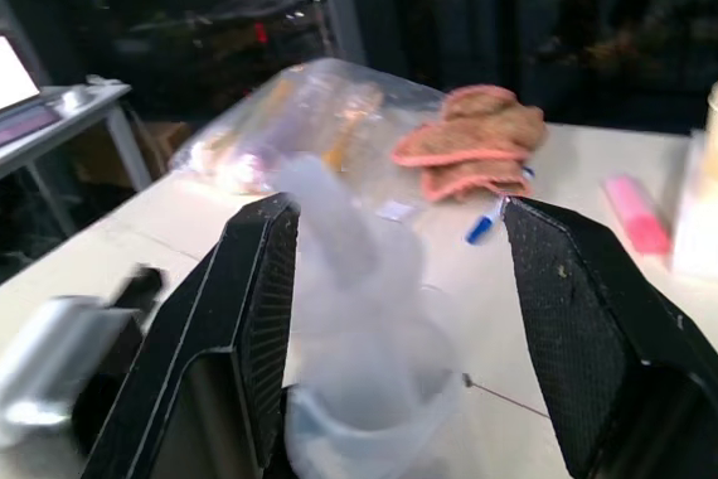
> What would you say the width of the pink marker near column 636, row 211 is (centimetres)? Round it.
4
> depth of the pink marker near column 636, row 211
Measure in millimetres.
445
